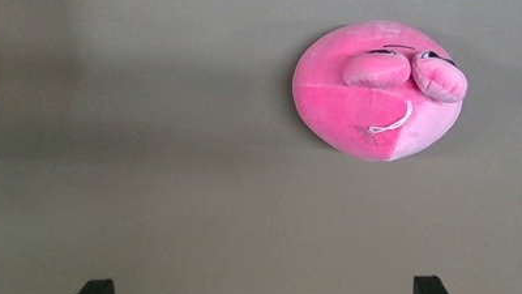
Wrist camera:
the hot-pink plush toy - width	16.3cm
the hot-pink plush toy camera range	48.4cm
